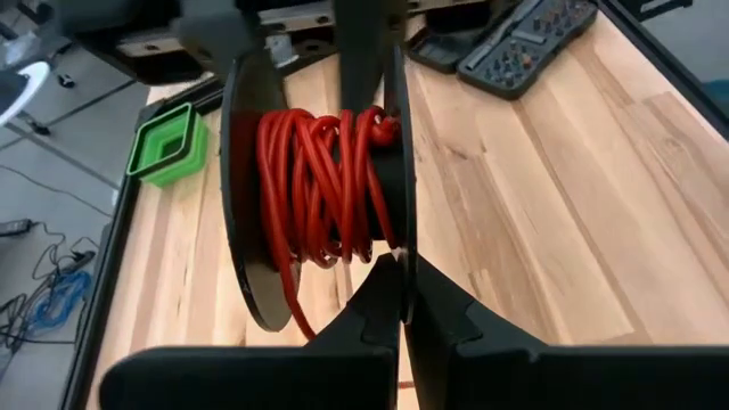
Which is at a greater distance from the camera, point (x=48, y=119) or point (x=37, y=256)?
Farther: point (x=48, y=119)

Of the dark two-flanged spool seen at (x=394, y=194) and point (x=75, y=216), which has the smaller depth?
That's the dark two-flanged spool seen at (x=394, y=194).

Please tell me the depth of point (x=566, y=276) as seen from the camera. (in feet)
Roughly 1 ft from the viewpoint.

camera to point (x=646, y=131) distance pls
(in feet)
I'd estimate 1 ft.

